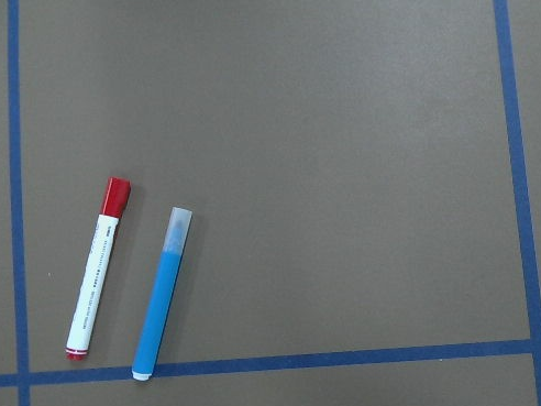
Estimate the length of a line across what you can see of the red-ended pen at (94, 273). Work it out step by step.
True span ≈ 14.3 cm
Edges: (72, 359), (120, 178)
Span in the image = √((120 − 72)² + (359 − 178)²) = 187 px
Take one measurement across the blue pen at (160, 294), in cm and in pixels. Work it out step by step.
True span ≈ 13.2 cm
Edges: (140, 379), (182, 209)
Span in the image = √((182 − 140)² + (379 − 209)²) = 175 px
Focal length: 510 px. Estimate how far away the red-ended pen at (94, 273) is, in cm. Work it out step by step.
Depth = focal length × true span / span in the image = 510 × 14.3 / 187 = 39.0 cm
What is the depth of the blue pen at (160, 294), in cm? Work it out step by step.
Depth = focal length × true span / span in the image = 510 × 13.2 / 175 = 38.5 cm
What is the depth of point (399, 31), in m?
0.40
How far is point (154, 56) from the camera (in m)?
0.42
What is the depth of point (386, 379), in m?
0.37
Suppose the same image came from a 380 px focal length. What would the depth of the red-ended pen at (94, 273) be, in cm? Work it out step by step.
Depth = focal length × true span / span in the image = 380 × 14.3 / 187 = 29.1 cm
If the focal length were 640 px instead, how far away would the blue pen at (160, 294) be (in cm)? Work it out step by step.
Depth = focal length × true span / span in the image = 640 × 13.2 / 175 = 48.3 cm
